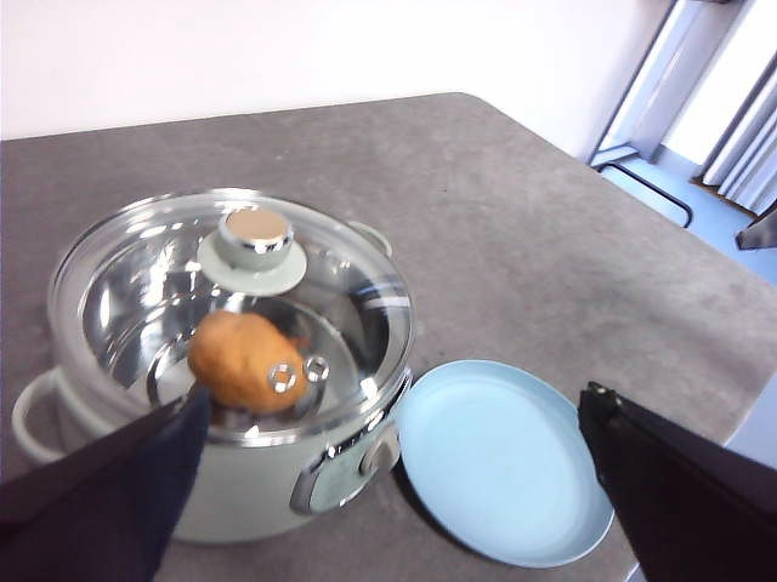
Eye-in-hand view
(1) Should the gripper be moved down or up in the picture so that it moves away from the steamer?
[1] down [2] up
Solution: 2
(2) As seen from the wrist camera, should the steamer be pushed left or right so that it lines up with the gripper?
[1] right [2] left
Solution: 1
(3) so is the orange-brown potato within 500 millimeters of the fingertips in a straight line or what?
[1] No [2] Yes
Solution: 2
